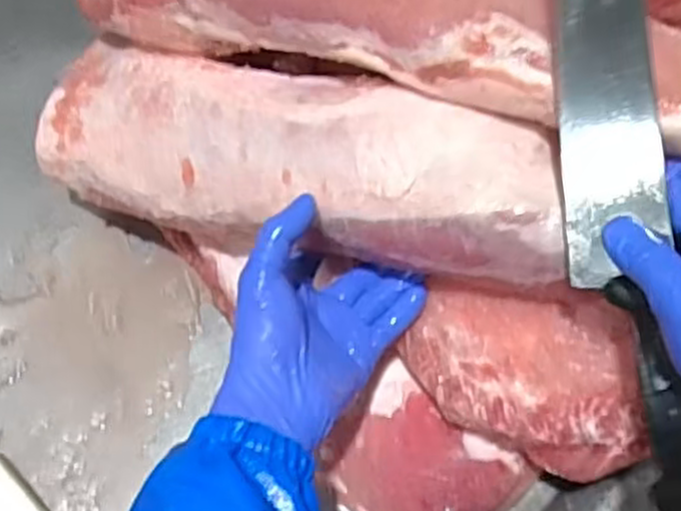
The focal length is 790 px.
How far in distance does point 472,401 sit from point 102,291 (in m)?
0.317

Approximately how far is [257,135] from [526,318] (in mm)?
202

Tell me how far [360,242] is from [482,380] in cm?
11.4

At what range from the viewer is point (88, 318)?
2.054ft

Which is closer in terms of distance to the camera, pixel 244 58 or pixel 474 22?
pixel 474 22

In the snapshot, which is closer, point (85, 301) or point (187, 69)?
point (187, 69)

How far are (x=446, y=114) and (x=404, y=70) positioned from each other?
0.036 metres

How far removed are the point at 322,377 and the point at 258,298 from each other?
5.6cm

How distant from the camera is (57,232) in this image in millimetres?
664

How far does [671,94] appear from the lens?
40.8cm

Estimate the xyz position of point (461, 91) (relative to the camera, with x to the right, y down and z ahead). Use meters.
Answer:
(0.069, -0.094, 0.449)

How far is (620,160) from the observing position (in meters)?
0.394

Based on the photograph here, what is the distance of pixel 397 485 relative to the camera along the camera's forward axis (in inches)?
19.82

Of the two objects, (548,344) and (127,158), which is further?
(127,158)

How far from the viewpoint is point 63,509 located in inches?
22.17

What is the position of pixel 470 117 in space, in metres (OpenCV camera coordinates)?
(0.076, -0.081, 0.462)

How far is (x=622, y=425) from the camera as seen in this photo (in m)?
0.450

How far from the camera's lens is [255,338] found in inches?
16.99

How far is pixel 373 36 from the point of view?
0.462 metres

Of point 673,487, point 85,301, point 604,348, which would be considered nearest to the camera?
point 673,487

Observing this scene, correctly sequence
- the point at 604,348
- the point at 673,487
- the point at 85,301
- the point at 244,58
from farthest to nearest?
the point at 85,301
the point at 244,58
the point at 604,348
the point at 673,487

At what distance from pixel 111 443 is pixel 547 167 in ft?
1.215

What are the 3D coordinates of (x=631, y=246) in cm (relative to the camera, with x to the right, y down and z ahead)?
(14.2, -0.4, 38.4)
